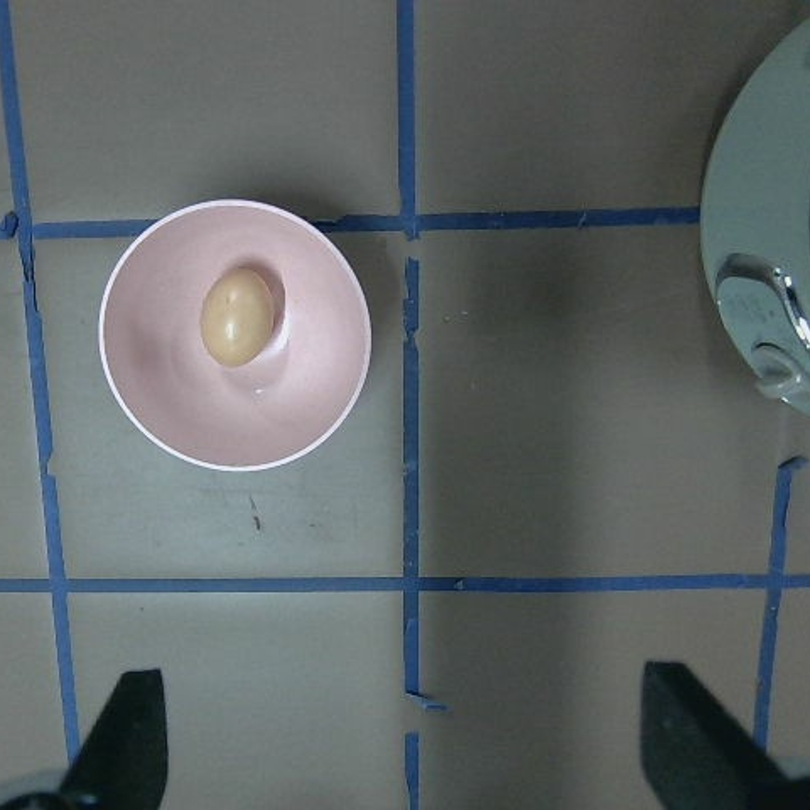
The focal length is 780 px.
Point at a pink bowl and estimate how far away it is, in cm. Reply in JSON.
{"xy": [259, 414], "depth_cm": 44.7}
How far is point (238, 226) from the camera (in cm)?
41.4
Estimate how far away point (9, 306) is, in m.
0.455
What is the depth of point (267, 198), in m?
0.438
